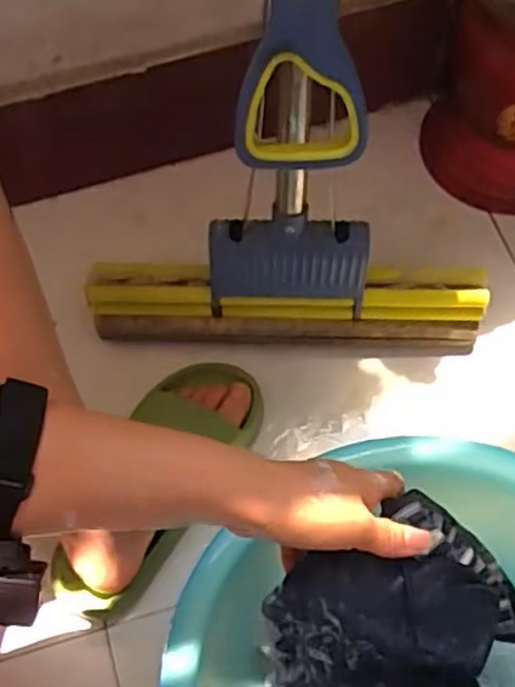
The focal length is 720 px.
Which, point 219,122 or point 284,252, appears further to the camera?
point 219,122

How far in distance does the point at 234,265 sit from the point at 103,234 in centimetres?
22.9

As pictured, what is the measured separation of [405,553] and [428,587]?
3.2cm

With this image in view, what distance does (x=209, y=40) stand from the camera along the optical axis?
0.755m

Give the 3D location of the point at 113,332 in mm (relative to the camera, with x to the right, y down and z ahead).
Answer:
(-146, -9, 740)

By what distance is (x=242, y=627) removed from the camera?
597mm

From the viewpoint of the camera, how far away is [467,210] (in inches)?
32.24

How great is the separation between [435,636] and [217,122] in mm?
609

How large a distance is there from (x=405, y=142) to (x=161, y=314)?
36.0cm

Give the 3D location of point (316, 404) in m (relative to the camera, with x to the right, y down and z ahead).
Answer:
(0.061, 0.063, 0.739)

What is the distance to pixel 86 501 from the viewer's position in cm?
35.6

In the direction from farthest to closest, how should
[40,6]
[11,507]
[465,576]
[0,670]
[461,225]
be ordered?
[461,225] > [40,6] > [0,670] > [465,576] > [11,507]

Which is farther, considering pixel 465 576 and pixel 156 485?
pixel 465 576

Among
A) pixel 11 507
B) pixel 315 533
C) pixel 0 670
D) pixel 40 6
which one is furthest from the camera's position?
pixel 40 6

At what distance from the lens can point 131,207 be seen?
854 millimetres

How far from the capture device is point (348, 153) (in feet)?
1.672

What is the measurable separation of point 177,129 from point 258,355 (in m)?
0.286

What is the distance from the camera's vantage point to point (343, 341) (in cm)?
72.7

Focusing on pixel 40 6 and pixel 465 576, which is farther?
pixel 40 6

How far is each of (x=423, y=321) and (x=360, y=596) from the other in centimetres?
34.5

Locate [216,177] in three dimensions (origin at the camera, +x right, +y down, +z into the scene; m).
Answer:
(-0.048, -0.190, 0.866)

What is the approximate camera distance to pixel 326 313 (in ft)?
2.306

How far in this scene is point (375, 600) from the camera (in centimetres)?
43.0
